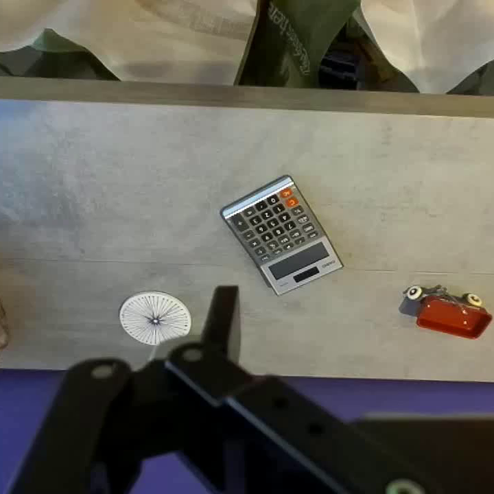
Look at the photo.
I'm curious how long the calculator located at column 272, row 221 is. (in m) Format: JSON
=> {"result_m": 0.143}
